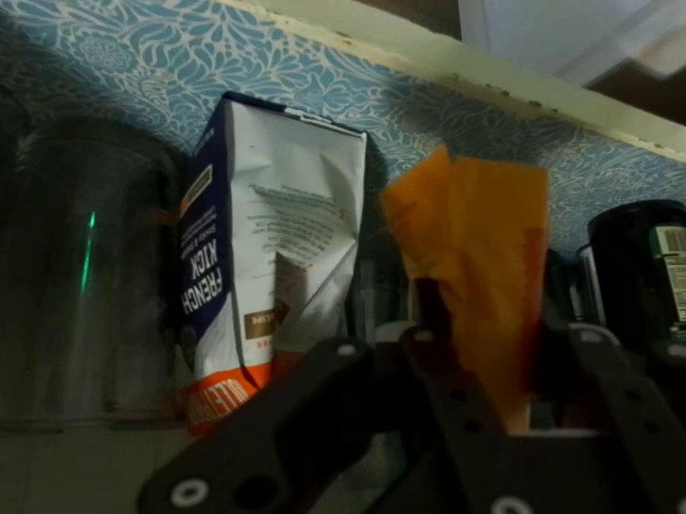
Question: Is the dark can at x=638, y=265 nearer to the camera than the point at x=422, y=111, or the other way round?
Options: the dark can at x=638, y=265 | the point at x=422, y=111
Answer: the point at x=422, y=111

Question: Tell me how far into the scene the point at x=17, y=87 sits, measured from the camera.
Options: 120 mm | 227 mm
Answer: 227 mm

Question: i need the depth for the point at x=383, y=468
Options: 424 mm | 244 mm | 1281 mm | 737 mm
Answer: 424 mm

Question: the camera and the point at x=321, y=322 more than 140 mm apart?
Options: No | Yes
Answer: Yes

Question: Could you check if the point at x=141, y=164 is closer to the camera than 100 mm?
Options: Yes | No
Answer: No

